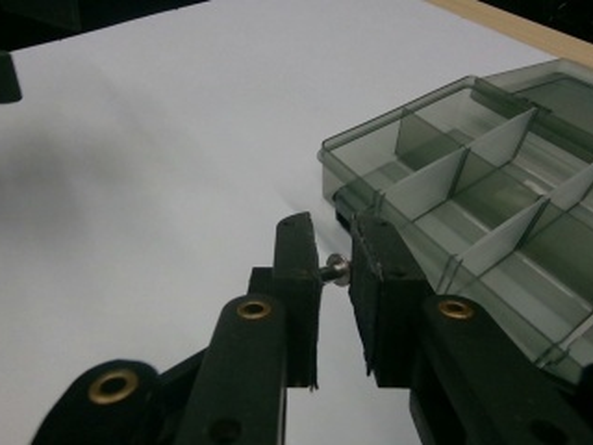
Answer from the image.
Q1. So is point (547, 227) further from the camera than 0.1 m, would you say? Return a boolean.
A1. True

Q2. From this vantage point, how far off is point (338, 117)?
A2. Around 31 cm.

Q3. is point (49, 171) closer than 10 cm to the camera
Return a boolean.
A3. False

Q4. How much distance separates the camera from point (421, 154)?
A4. Around 25 cm.

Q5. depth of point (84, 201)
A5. Around 26 cm.

